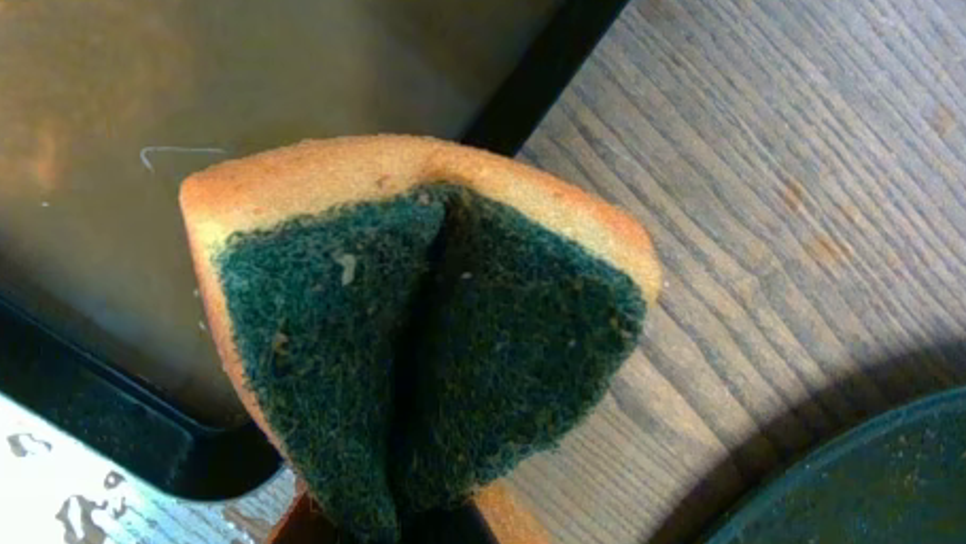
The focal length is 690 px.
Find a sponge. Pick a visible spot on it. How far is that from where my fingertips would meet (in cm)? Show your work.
Where the fingertips would meet: at (376, 494), depth ≈ 9.5 cm
Sponge: at (427, 283), depth ≈ 7.5 cm
Ahead = object depth - fingertip depth = 7.5 - 9.5 = -2.0 cm
Right of the fingertips ≈ 0.6 cm
Down from the fingertips ≈ -3.0 cm
Total distance = sqrt(ahead^2 + right^2 + down^2) = sqrt((-2.0)^2 + 0.6^2 + (-3.0)^2) = 3.7 cm
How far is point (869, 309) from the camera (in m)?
0.264
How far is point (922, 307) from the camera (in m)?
0.268
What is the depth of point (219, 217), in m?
0.067
